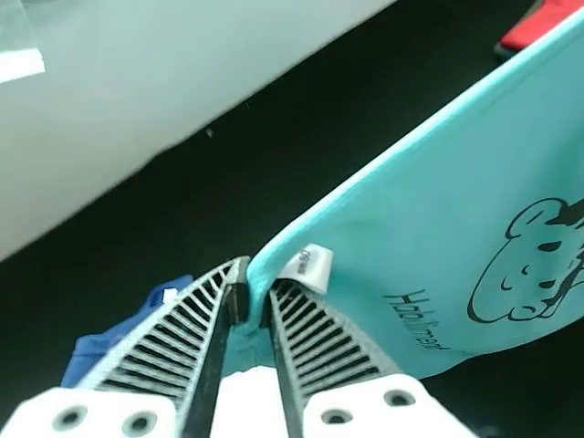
What's the camera depth reading for the white label at (x=307, y=266)?
Answer:
12.5cm
What is the range offset of the surface at (x=484, y=60) behind the surface at (x=77, y=420)?
Answer:
49.3cm
Pick the nearer of the surface at (x=464, y=74) and the surface at (x=260, y=295).
Answer:
the surface at (x=260, y=295)
Q: distance between the white label at (x=307, y=266) and the surface at (x=212, y=277)?
Answer:
2.9cm
I'm trying to figure out if the surface at (x=182, y=105) or the surface at (x=212, y=277) is closer to the camera. Which?
Answer:
the surface at (x=212, y=277)
How far back from the lens is the surface at (x=246, y=230)?
Answer:
53.1cm
